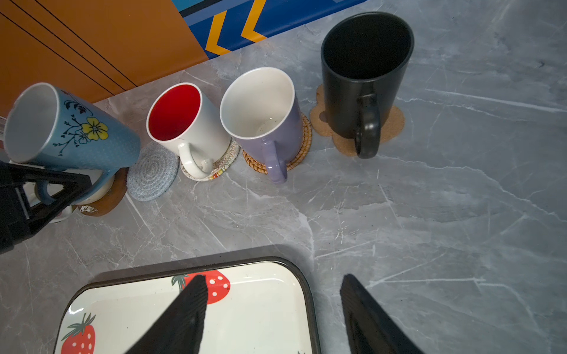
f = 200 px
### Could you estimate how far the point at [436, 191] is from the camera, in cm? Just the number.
22.0

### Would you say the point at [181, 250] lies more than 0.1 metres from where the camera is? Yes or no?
yes

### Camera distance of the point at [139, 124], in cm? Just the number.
40.5

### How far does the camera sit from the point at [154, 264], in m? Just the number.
0.287

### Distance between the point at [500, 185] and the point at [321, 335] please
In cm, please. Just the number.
23.4

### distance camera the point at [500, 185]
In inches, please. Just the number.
8.1

